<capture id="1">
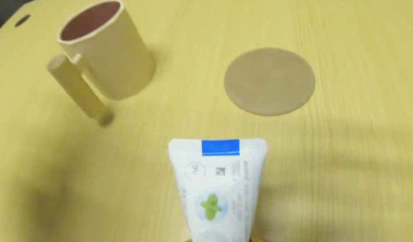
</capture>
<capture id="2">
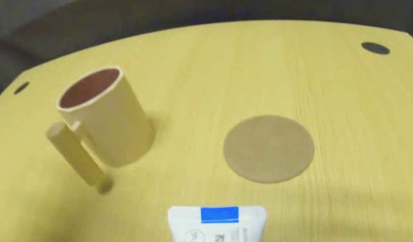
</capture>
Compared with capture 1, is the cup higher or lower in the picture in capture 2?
lower
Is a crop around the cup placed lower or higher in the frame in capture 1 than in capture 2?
higher
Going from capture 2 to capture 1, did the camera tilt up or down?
down
